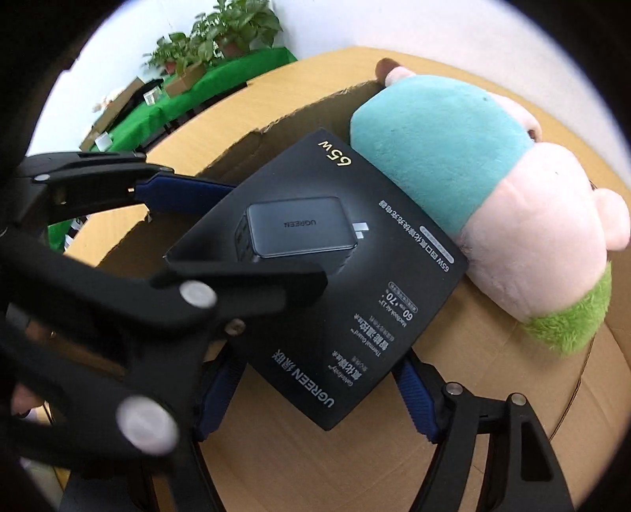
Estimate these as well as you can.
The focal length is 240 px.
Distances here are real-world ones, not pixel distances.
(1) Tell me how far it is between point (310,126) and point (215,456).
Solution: Approximately 26.7 cm.
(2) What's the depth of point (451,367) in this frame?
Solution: Approximately 13.3 cm.
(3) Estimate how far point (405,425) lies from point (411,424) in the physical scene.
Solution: Approximately 0.4 cm.
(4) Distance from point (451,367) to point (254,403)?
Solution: Approximately 13.3 cm.
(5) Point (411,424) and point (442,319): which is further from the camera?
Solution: Point (442,319).
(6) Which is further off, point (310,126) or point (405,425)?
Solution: Point (310,126).
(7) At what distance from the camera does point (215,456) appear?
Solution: Approximately 12.7 cm.
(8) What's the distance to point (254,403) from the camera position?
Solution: Approximately 14.3 cm.
